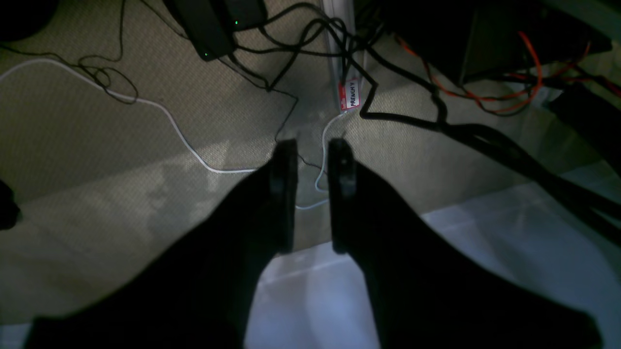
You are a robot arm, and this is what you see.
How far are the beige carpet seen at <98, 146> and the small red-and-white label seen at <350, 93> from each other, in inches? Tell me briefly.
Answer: About 17.7in.
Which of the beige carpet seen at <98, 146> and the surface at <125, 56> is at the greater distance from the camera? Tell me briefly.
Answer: The beige carpet seen at <98, 146>.
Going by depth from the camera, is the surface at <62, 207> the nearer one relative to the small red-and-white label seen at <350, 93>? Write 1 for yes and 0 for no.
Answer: 0
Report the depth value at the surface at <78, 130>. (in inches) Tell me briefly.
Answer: It's roughly 17.0in from the lens.
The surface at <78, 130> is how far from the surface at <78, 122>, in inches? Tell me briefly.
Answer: Just about 0.6in.
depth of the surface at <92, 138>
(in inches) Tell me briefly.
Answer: I'd say 17.5in.
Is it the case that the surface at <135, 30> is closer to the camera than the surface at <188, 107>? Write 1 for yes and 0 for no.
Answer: 1
